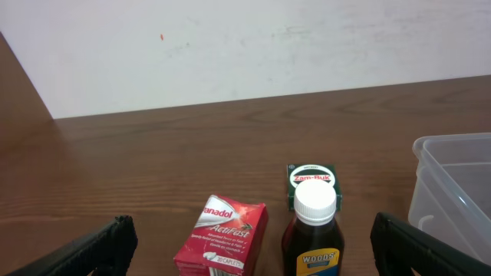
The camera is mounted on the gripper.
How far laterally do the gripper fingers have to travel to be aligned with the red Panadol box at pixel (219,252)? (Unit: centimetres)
left 2.6

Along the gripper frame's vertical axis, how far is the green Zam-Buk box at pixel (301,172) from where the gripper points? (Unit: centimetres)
down 11.2

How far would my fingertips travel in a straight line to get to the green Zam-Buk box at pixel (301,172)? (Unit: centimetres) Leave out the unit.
24.3

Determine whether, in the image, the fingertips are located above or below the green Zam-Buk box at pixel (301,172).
below

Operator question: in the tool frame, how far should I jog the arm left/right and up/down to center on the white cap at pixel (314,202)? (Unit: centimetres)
right 4.8 and down 4.5

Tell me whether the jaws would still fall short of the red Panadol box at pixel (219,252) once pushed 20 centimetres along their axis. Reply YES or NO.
NO

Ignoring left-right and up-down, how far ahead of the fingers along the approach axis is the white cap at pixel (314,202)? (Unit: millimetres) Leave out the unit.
67

